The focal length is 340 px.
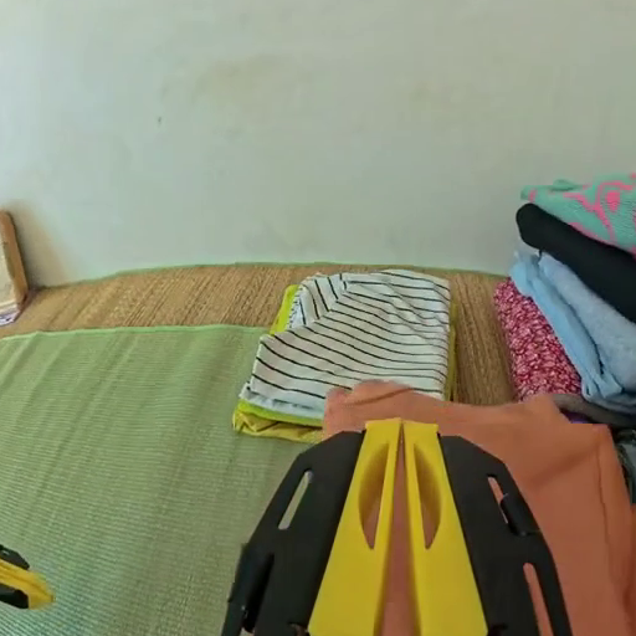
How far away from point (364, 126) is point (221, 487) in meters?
0.69

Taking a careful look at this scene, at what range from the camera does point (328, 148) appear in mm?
717

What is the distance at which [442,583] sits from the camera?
51mm

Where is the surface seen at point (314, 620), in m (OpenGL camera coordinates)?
(-0.004, -0.055, -0.048)

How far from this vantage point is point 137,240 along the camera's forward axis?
0.93 metres

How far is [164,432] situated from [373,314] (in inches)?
15.45

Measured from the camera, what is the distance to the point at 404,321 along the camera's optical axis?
22.59 inches

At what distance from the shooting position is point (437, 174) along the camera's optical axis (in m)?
0.70

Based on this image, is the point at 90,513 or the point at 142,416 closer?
the point at 90,513

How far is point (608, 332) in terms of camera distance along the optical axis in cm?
37.2

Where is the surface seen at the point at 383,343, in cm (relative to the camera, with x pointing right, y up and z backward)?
(9.9, -3.7, -52.8)

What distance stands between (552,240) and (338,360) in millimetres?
402

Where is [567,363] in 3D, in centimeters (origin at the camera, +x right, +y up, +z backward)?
(35.0, -4.3, -40.9)

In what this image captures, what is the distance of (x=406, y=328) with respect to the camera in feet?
1.81

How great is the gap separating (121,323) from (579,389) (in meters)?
0.94

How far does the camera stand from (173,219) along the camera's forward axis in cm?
88.3

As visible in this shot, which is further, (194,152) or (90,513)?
(194,152)

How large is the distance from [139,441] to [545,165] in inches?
36.16

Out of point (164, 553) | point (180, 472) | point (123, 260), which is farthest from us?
point (123, 260)

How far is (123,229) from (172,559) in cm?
85.3

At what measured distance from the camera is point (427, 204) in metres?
0.74

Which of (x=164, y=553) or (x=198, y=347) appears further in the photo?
(x=198, y=347)

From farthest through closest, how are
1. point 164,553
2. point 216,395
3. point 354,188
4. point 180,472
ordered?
point 354,188 → point 216,395 → point 180,472 → point 164,553
